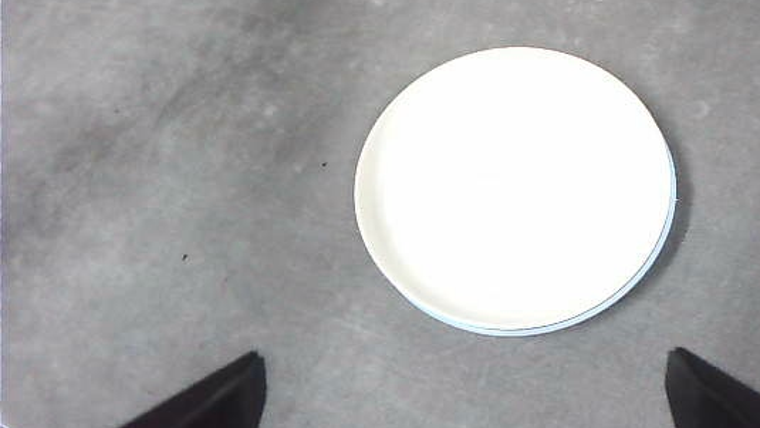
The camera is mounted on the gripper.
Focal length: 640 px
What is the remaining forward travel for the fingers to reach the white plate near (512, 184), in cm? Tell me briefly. Around 31.5cm to go.
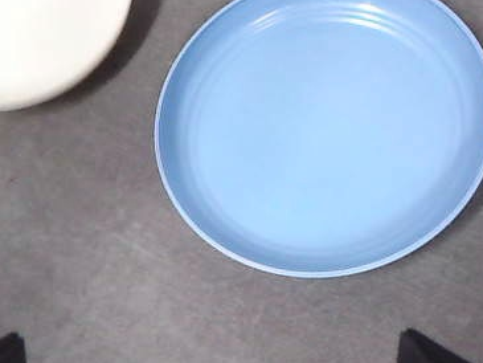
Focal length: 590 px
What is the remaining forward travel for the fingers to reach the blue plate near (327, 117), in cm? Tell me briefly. Around 26.4cm to go.
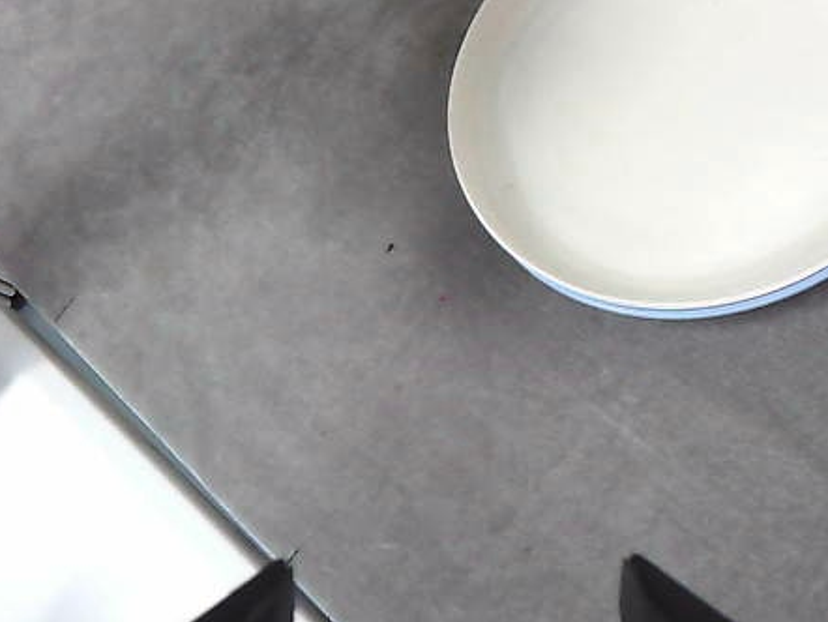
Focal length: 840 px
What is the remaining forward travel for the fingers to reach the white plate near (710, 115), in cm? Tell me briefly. Around 28.2cm to go.
